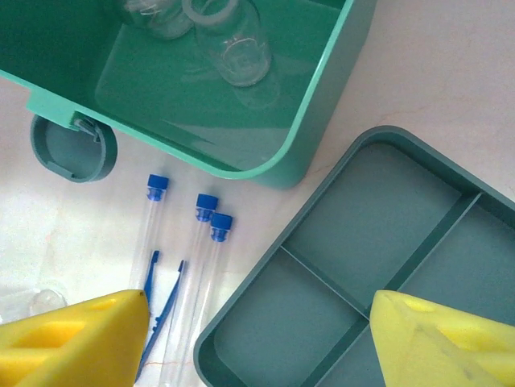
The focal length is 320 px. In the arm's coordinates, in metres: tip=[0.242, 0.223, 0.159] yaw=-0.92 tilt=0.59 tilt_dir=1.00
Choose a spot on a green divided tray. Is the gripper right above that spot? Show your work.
Green divided tray: pixel (354, 243)
Spot straight below the gripper: (300, 258)
Gap right in the picture ≈ 0.037 m
Gap up in the picture ≈ 0.011 m
Picture right, in the arm's axes = (cos(yaw), sin(yaw)) = (cos(-0.92), sin(-0.92)) = (0.606, -0.796)
Picture up, in the arm's axes = (-sin(yaw), cos(yaw)) = (0.796, 0.606)
Move = gap right × picture right + gap up × picture up = 0.037 × (0.606, -0.796) + 0.011 × (0.796, 0.606) = (0.031, -0.023) m
Target = tip + move = (0.242, 0.223) + (0.031, -0.023) = (0.273, 0.200) m
Length of the move = √(0.031² + (-0.023)²) = 0.039 m
Lined up (within 0.02 m)? 0.039 ≥ 0.02, so no
